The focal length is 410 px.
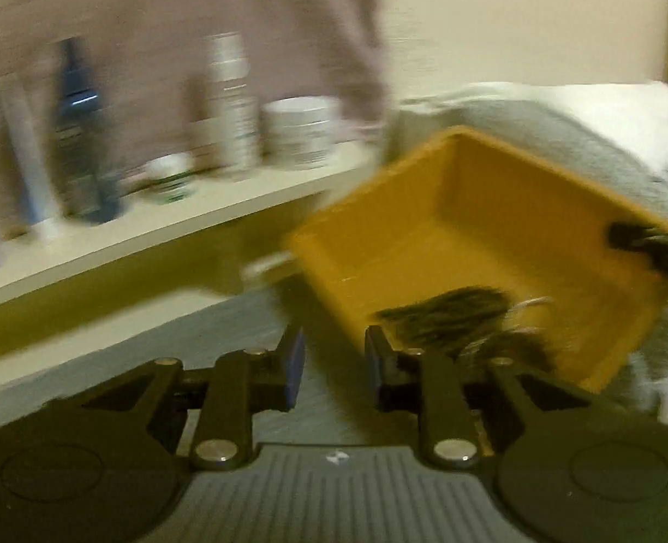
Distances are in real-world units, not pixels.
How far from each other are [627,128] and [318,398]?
2.555 ft

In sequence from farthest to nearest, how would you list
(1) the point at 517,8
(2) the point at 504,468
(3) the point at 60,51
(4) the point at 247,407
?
(1) the point at 517,8, (3) the point at 60,51, (4) the point at 247,407, (2) the point at 504,468

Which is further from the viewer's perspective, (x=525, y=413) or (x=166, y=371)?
(x=166, y=371)

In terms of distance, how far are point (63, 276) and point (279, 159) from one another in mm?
217

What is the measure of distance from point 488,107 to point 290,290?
29.3 cm

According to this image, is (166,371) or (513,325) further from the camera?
(513,325)

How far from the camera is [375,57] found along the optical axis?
405mm

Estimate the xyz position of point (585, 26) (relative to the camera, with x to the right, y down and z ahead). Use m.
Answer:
(0.610, -0.571, 0.703)

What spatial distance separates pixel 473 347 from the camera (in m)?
0.26

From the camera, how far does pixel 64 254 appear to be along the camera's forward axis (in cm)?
26.0

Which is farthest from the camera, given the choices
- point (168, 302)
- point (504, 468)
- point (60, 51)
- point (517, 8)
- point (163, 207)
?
point (517, 8)

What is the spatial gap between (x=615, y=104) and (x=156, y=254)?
0.86 metres

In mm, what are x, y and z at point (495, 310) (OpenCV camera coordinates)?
(119, 30, 285)

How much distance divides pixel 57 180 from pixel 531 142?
44.4cm

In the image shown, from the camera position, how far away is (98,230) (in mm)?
285

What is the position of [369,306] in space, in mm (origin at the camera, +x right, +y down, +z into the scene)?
(31, 30, 348)

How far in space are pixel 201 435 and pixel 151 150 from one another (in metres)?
0.32

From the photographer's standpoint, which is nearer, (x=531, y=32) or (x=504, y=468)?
(x=504, y=468)

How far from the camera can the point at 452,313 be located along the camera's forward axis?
288 millimetres

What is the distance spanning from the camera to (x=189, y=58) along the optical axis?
0.997ft

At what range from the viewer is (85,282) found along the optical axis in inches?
14.06

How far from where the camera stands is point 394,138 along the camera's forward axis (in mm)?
540

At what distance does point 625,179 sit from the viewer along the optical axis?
316 mm
